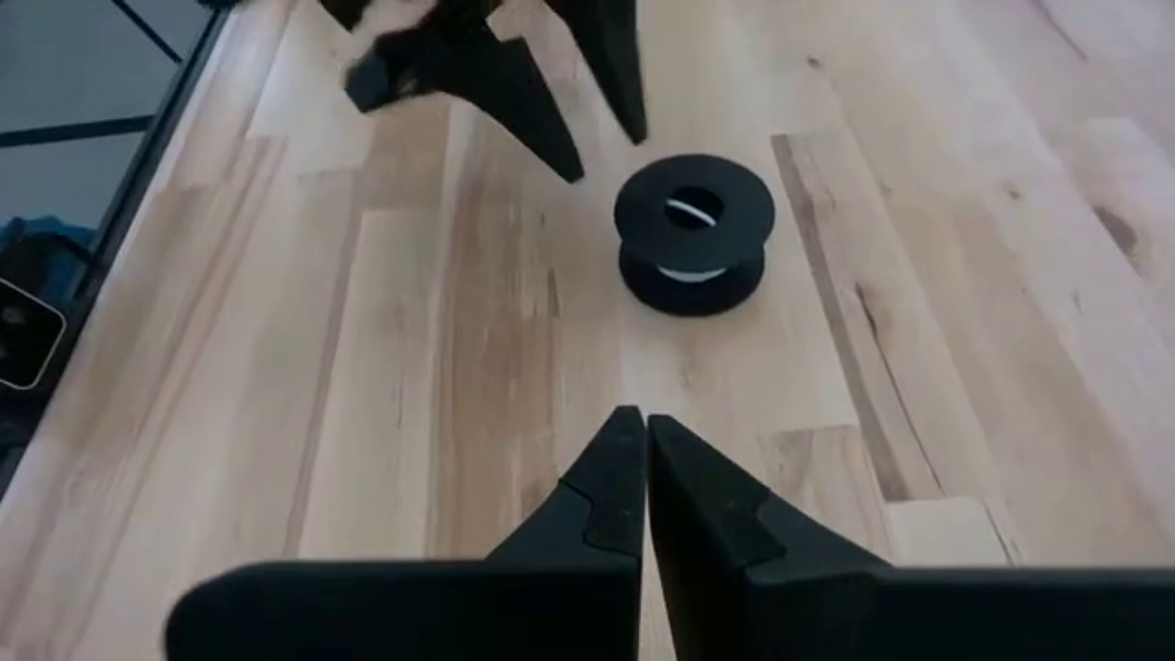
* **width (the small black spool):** 6.0cm.
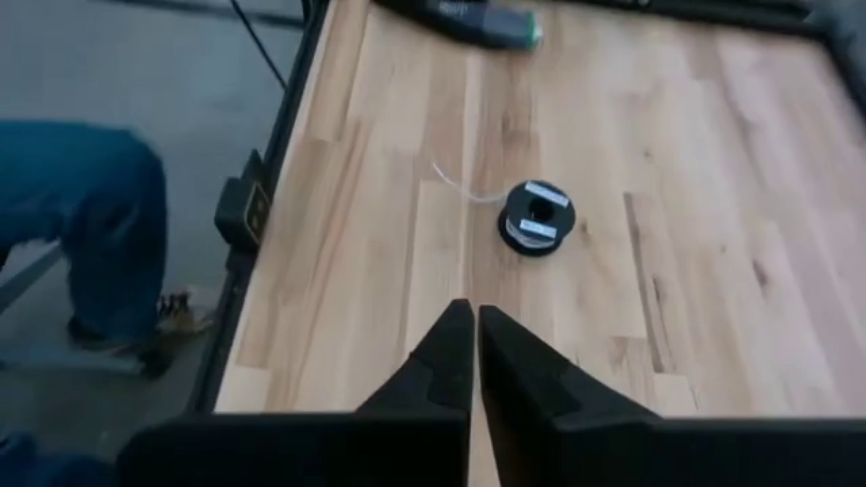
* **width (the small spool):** 6.3cm.
